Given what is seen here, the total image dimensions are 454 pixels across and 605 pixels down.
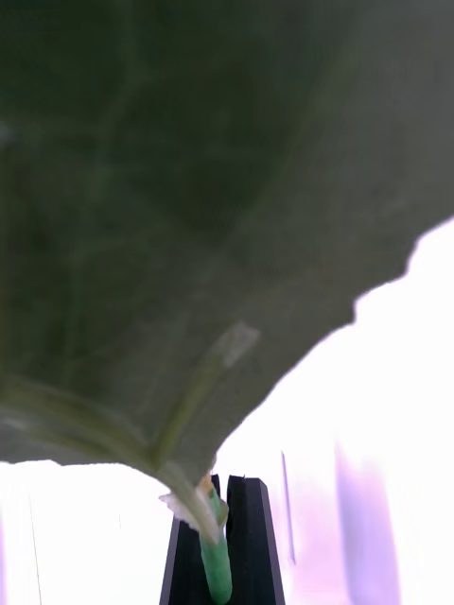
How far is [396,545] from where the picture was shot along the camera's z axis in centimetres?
25.0

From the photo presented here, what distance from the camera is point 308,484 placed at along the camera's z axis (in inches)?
8.37
